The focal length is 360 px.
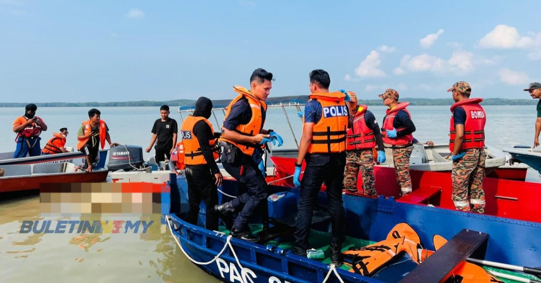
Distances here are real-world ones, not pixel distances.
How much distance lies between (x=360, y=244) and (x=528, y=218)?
2154mm

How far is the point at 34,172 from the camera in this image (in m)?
8.78

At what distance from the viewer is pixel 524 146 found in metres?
8.53

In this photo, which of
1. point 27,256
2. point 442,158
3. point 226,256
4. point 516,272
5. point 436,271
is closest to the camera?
point 436,271

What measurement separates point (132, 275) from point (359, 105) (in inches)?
149

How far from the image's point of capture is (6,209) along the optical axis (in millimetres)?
7434

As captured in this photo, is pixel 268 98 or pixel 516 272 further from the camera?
pixel 268 98

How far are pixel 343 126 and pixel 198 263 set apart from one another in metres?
2.38

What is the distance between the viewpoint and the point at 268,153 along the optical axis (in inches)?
299

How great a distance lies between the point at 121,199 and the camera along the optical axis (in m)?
5.94

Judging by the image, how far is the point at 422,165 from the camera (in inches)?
279

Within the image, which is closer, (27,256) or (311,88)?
(311,88)

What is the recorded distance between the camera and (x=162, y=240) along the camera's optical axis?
558 cm

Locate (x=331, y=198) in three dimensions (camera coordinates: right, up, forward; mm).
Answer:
(596, -563, 3582)

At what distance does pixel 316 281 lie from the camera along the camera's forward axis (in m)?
3.07

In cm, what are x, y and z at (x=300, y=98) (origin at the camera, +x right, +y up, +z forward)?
(64, 90, 762)

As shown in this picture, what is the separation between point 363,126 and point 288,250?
98.6 inches

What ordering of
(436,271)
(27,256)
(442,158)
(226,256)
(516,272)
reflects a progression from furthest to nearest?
1. (442,158)
2. (27,256)
3. (226,256)
4. (516,272)
5. (436,271)

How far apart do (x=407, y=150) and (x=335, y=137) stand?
233 centimetres

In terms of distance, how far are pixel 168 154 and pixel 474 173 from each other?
6.40m

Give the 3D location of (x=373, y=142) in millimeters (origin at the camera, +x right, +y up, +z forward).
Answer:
(1451, -19, 5133)

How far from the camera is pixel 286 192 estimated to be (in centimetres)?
488

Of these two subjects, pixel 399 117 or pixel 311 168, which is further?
pixel 399 117
